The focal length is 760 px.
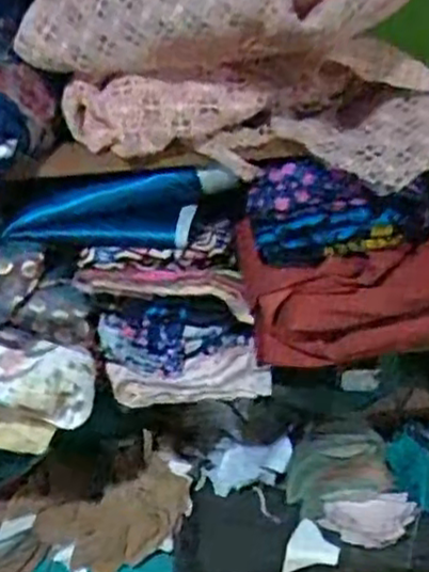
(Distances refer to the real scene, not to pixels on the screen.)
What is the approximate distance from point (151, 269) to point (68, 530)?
1.274 ft

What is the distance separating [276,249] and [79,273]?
0.667 ft

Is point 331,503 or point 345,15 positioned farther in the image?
point 331,503

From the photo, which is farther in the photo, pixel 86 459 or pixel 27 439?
pixel 86 459

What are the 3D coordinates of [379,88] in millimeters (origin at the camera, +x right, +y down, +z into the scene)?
(156, -187, 730)

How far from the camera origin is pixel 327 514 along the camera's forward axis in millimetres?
923

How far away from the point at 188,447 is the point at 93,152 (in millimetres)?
471

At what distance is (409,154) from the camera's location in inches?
27.05

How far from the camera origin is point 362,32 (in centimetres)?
67.5

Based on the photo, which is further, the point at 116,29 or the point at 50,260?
the point at 50,260

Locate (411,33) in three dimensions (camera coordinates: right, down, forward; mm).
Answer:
(183, -234, 718)

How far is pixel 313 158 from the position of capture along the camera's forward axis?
73.0 centimetres

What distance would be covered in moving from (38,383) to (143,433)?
30.9 centimetres

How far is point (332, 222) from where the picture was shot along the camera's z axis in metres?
0.757

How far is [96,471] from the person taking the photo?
1.021 metres

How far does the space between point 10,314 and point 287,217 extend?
0.971ft

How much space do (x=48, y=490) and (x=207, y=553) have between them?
23.6 cm

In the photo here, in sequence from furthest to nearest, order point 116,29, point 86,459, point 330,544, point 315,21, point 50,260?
point 86,459 > point 330,544 > point 50,260 > point 116,29 > point 315,21

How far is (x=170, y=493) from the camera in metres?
0.979

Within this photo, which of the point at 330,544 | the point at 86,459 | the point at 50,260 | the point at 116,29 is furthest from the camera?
the point at 86,459

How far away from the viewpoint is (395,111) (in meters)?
0.731

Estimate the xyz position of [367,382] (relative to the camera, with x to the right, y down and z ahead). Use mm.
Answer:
(227, 144, 1123)

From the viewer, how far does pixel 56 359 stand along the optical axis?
787 mm
